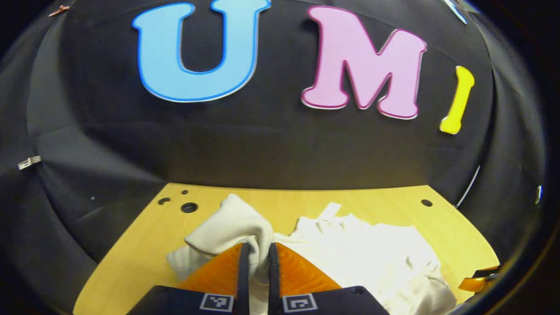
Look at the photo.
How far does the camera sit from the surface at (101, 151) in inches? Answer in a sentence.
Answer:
Relative to the camera, the surface at (101, 151) sits at a depth of 17.2 inches.
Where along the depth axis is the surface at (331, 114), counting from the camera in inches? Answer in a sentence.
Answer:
From where the picture was taken, the surface at (331, 114) is about 18.8 inches away.
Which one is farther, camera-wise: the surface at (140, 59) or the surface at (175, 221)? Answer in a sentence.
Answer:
From the camera's viewpoint, the farther of the surface at (140, 59) and the surface at (175, 221) is the surface at (175, 221).
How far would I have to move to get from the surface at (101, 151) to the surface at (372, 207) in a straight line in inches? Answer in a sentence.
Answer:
distance from the surface at (101, 151) to the surface at (372, 207) is roughly 36.7 inches
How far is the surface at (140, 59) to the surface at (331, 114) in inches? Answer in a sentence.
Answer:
The direct distance between the surface at (140, 59) and the surface at (331, 114) works out to 20.6 inches.
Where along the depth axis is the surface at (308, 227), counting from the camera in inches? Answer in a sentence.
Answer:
Along the camera's viewing axis, the surface at (308, 227) is 18.0 inches out.
